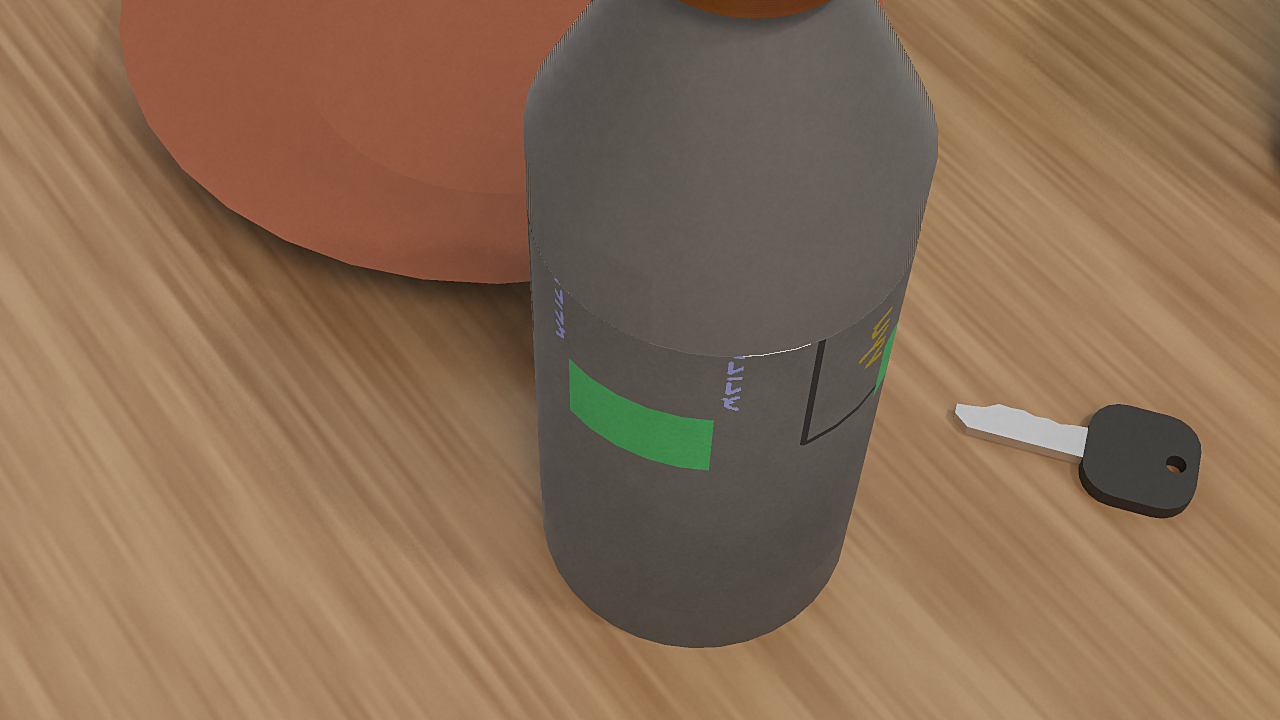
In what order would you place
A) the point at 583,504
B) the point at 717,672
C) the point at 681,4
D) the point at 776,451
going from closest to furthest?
the point at 681,4, the point at 776,451, the point at 583,504, the point at 717,672

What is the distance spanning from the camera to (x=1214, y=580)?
324mm

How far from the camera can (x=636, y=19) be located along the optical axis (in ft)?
0.708

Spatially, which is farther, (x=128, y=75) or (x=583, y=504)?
(x=128, y=75)

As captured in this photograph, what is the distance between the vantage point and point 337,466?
33.4 centimetres

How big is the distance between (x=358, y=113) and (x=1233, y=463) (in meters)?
0.200

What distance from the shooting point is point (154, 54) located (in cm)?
37.1

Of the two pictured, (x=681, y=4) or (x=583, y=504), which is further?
(x=583, y=504)

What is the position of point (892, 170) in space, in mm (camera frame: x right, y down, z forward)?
(34, -25, 227)

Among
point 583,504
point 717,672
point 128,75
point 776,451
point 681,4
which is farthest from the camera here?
point 128,75

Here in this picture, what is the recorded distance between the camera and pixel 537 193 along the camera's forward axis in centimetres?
23.6

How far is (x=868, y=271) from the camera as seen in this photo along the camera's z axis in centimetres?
23.2

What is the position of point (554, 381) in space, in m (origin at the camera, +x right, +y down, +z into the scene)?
(-0.013, 0.003, 0.268)

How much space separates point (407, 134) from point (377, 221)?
0.035m

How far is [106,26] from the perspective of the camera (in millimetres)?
402

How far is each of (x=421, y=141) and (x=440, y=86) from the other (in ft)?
0.056

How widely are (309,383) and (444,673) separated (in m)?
0.070

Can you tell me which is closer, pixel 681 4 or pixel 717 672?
pixel 681 4

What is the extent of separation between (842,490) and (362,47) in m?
0.172

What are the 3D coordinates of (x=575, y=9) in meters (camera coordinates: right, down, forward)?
(-0.015, -0.082, 0.403)

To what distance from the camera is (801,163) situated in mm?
218

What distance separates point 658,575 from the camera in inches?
11.52

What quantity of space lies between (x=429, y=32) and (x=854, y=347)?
0.186 metres
